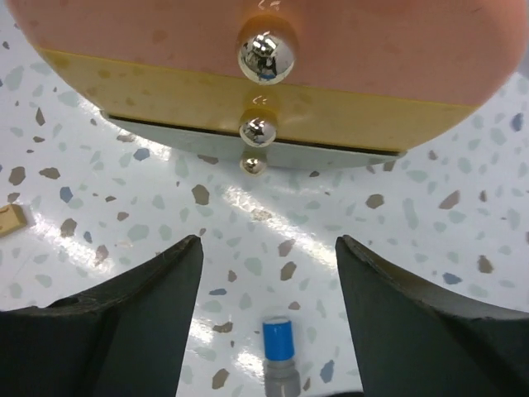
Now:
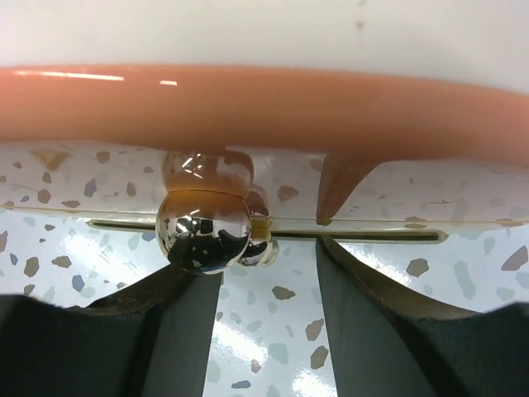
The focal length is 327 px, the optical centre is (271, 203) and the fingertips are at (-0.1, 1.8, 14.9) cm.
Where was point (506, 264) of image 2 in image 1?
[442, 203]
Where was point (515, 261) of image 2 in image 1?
[449, 202]
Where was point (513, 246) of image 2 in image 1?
[449, 190]
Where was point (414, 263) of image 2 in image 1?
[373, 197]
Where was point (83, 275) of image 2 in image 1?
[71, 187]
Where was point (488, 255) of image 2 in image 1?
[430, 196]
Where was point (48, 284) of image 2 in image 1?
[34, 194]
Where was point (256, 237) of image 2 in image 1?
[268, 122]
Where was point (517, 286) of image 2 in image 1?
[448, 222]
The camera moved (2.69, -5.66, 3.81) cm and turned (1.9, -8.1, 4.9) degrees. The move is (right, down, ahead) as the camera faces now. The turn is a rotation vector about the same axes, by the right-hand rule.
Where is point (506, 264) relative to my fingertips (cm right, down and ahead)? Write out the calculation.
Match in image 1: (442, 203)
Lens distortion: small
Corrected for the turn = (442, 203) rotated by (-1.9, 8.1, -4.9) degrees = (506, 196)
Disparity in y = 196 - 264 = -68 px
Pixels from centre = 196 - 203 = -7 px
Depth = (focal length × move down - pixels from centre × move ahead) / disparity = (327 × (-5.66) - (-7) × 3.81) / (-68) = (-1850.82 - (-26.67)) / (-68) = -1824.15 / (-68) = 26.8 cm
Right of the camera ≈ 19.6 cm
Down from the camera ≈ 5.1 cm
Offset = (right, down, depth) - fingertips = (19.6, 5.1, 26.8) - (-0.1, 1.8, 14.9) = (19.7, 3.3, 11.9) cm
Between the fingers? no
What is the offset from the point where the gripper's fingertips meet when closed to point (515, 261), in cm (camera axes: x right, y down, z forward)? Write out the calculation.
Match in image 1: (449, 202)
Lens distortion: small
Corrected for the turn = (449, 202) rotated by (-1.9, 8.1, -4.9) degrees = (514, 195)
Disparity in y = 195 - 261 = -66 px
Pixels from centre = 195 - 203 = -8 px
Depth = (focal length × move down - pixels from centre × move ahead) / disparity = (327 × (-5.66) - (-8) × 3.81) / (-66) = (-1850.82 - (-30.48)) / (-66) = -1820.34 / (-66) = 27.6 cm
Right of the camera ≈ 21.0 cm
Down from the camera ≈ 5.0 cm
Offset = (right, down, depth) - fingertips = (21.0, 5.0, 27.6) - (-0.1, 1.8, 14.9) = (21.1, 3.2, 12.7) cm
Between the fingers? no
